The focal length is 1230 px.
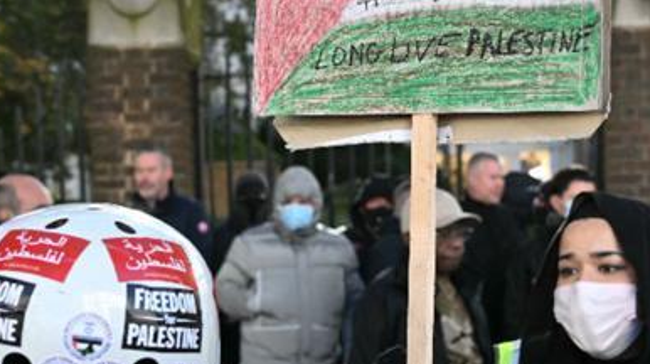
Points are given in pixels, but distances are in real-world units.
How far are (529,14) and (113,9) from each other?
573 cm

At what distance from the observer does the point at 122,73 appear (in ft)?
26.6

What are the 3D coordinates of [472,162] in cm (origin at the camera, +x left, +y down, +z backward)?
(-79, -10, -659)

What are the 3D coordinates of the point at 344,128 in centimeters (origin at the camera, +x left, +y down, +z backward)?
(-5, -13, -299)

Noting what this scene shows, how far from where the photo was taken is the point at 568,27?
2736 millimetres

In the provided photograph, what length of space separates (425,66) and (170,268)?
115cm

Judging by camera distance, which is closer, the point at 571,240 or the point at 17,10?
the point at 571,240

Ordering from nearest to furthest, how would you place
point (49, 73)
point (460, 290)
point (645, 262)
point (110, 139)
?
1. point (645, 262)
2. point (460, 290)
3. point (110, 139)
4. point (49, 73)

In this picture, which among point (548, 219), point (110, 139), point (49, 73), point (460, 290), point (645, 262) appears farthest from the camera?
point (49, 73)

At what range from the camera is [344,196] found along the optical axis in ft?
58.9

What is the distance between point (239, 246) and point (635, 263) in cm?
371

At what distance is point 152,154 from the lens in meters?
6.96

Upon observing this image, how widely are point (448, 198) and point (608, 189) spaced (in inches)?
103

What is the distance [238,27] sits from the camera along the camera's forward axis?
2120 centimetres

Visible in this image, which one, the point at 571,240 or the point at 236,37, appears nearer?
the point at 571,240

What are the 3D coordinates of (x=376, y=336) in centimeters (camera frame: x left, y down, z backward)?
(-22, 65, -520)

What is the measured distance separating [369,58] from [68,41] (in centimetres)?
1791

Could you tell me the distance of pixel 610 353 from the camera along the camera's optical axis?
268 centimetres

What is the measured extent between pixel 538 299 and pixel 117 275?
1361 mm

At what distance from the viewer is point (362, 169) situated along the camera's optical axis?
13.4 m

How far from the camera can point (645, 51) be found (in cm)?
775

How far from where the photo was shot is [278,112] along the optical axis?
303 centimetres

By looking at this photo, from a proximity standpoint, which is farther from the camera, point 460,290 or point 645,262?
point 460,290
